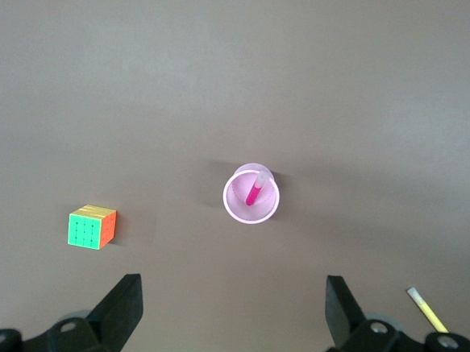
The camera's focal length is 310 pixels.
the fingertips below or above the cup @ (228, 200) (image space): below
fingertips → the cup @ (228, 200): 0.363 metres
